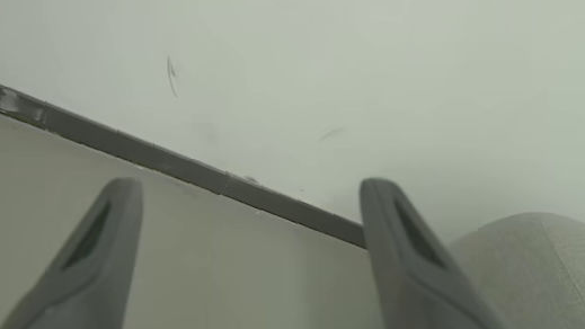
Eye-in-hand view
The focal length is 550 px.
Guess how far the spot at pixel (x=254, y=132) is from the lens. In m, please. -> 0.888 metres.
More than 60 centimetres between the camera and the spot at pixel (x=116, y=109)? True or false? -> True
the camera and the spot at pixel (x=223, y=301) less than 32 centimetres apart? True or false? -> False
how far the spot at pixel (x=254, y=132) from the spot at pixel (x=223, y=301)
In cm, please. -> approx 27.1 centimetres
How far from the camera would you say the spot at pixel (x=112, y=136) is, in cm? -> It's about 86.7 centimetres away.
